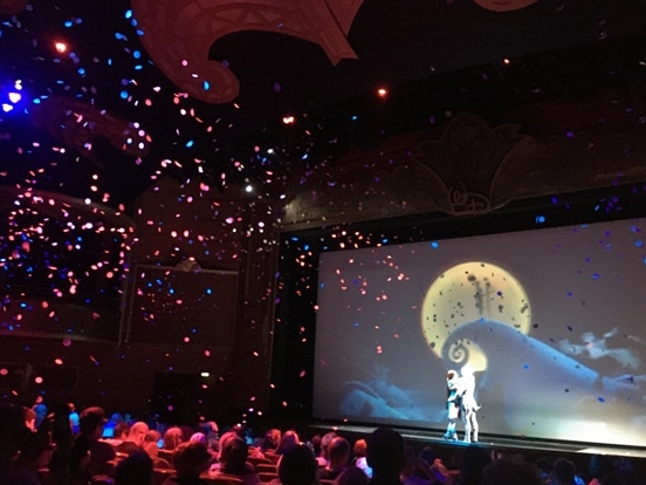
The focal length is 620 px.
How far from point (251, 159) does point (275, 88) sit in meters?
4.42

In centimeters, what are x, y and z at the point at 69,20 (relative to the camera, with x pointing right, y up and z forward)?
(-138, 121, 337)

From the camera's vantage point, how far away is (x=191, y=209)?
971 cm

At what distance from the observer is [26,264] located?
28.8ft

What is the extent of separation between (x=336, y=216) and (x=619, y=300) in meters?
3.62

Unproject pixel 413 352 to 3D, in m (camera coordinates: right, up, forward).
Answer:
(1.20, -1.45, 8.25)

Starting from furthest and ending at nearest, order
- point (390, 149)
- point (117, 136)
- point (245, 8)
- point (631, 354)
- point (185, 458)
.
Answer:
point (390, 149) > point (631, 354) > point (117, 136) > point (245, 8) > point (185, 458)

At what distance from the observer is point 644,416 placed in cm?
664

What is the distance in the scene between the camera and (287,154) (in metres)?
8.29

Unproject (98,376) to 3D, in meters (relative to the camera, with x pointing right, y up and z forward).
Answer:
(-3.26, -1.95, 9.05)

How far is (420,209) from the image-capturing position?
769 centimetres

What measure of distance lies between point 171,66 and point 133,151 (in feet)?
5.51

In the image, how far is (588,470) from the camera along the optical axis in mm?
5895

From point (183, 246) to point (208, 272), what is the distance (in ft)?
1.88

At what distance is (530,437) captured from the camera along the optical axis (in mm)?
7287

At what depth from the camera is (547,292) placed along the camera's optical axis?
291 inches

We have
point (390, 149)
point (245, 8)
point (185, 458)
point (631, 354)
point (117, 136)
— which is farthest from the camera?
point (390, 149)

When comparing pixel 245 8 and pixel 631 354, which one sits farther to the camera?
pixel 631 354

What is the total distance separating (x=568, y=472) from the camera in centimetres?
331

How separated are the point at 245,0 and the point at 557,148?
4.73 m

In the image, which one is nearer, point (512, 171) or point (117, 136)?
point (117, 136)

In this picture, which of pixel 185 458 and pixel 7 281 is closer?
pixel 185 458

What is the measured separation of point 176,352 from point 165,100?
222 inches
